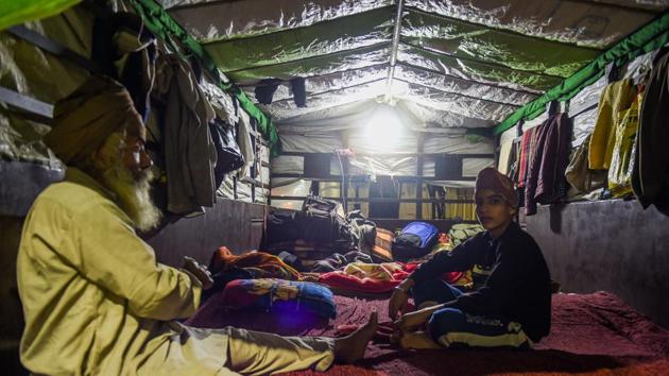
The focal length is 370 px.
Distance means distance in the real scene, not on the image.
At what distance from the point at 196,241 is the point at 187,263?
2150 mm

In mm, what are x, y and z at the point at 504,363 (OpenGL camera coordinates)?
(909, -937, -1985)

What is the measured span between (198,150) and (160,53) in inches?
28.6

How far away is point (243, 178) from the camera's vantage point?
5332 millimetres

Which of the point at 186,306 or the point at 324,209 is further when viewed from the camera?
the point at 324,209

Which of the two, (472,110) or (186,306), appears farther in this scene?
(472,110)

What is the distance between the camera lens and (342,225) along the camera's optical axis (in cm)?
580

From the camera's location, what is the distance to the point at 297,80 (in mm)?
4930

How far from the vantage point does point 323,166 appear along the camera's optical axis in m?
7.54

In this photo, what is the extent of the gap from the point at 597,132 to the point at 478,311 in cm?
233

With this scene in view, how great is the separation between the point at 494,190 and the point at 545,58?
2.33m

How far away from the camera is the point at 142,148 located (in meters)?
1.51

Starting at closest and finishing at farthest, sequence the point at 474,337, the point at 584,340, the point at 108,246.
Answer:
the point at 108,246 → the point at 474,337 → the point at 584,340

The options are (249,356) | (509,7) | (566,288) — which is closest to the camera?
(249,356)

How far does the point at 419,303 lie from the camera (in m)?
2.70

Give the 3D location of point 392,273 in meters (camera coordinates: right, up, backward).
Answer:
(0.67, -0.99, -4.29)

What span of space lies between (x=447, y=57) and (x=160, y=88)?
3.23 m

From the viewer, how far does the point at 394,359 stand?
208cm

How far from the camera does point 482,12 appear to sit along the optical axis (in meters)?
3.21

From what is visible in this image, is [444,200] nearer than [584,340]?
No

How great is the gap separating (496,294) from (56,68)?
8.60ft

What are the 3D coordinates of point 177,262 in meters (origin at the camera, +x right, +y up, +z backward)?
(-1.33, -0.63, -3.15)

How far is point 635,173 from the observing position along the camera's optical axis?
2695mm
